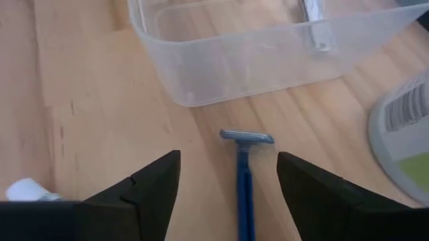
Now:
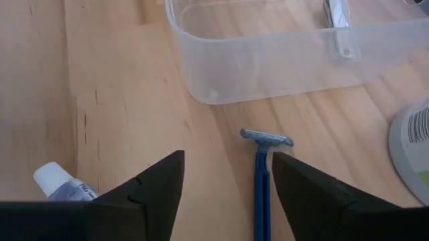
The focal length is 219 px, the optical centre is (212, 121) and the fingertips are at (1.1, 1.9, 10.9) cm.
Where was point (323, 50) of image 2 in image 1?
[300, 45]
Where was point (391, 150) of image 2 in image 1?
[371, 141]
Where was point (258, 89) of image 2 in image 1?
[237, 88]
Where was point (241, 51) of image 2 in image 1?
[218, 51]
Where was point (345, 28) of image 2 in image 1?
[320, 21]
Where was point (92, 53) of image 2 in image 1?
[65, 62]
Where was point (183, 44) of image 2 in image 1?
[153, 50]
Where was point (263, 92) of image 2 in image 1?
[243, 90]
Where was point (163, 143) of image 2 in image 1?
[143, 149]
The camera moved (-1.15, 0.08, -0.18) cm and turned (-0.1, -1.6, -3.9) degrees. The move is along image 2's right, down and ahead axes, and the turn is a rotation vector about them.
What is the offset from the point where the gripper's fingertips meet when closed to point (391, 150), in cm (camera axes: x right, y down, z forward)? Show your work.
Same point in image 1: (371, 141)
Lens distortion: small, but the shift is too small to rely on once the turn is undone
Depth ≈ 16.7 cm
Right of the camera ≈ 13.8 cm
Down from the camera ≈ 2.3 cm
From the fingertips = (right, down, depth) - fingertips = (13.8, 2.3, 16.7) - (1.1, 1.9, 10.9) = (12.7, 0.4, 5.8) cm
Between the fingers? no
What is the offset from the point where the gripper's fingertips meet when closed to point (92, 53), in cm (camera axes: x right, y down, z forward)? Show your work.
Same point in image 1: (65, 62)
Lens distortion: small
Without the rotation = (65, 62) rotated by (0.1, 1.6, 3.9) degrees = (78, 53)
Parallax in x = 78 - 92 = -14 px
Pixels from centre = 78 - 212 = -134 px
Depth = (focal length · move right - pixels from centre · move ahead) / parallax = (219 · (-1.15) - (-134) · (-0.18)) / (-14) = (-251.85 - 24.12) / (-14) = -275.97 / (-14) = 19.7 cm
Right of the camera = (x - centre x) · depth / focal length = (92 - 212) · 19.7 / 219 = -10.8 cm
Down from the camera = (y - centre y) · depth / focal length = (53 - 121) · 19.7 / 219 = -6.1 cm
From the fingertips = (right, down, depth) - fingertips = (-10.8, -6.1, 19.7) - (1.1, 1.9, 10.9) = (-11.9, -8.0, 8.8) cm
Between the fingers? no
